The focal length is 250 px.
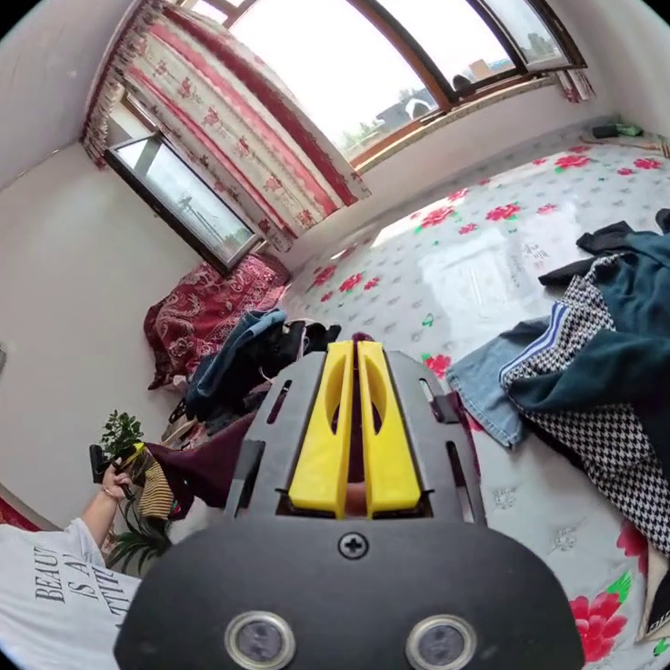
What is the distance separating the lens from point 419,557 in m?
0.039

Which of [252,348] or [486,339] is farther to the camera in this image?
[252,348]

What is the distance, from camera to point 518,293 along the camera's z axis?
0.603 meters

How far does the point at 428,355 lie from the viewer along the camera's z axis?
66.9 centimetres

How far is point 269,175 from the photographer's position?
5.612 feet

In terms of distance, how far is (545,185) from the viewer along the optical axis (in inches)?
33.77

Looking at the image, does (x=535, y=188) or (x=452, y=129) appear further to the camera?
(x=452, y=129)

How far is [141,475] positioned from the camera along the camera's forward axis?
1.072 m

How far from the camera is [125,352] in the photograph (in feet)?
5.146

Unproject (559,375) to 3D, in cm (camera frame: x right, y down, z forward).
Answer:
(35.3, 5.9, 30.2)

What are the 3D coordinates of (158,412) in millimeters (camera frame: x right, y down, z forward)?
(-1360, 572, 1629)

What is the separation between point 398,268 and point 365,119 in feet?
4.862

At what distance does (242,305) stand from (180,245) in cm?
103.8

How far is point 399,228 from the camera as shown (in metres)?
1.509

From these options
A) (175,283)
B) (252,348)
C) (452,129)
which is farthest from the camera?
(175,283)

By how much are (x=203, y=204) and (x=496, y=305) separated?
2.347 meters

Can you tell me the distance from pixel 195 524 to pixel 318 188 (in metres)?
2.125

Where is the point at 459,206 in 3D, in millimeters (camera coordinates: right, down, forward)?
(682, -719, 1213)

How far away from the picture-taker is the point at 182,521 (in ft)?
2.695

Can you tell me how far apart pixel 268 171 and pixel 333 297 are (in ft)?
3.923

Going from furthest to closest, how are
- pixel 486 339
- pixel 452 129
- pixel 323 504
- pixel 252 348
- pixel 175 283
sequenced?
1. pixel 175 283
2. pixel 452 129
3. pixel 252 348
4. pixel 486 339
5. pixel 323 504

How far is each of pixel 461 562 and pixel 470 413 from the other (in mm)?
520

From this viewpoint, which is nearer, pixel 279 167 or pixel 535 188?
pixel 535 188
